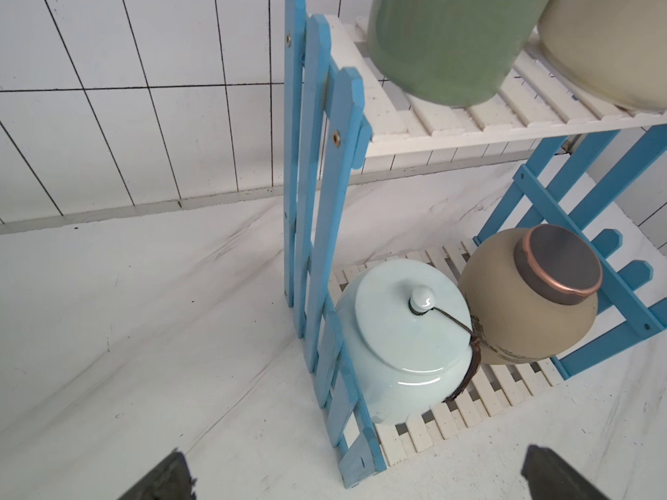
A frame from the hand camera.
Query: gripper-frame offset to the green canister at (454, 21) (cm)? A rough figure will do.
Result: The move is 4cm to the right, 11cm up and 11cm forward.
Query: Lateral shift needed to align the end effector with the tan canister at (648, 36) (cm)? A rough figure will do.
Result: Looks like 14cm to the right.
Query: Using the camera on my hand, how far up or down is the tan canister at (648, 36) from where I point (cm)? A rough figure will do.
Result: Jog 11cm up.
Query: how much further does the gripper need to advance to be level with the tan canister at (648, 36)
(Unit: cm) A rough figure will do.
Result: 13cm from the fingertips.
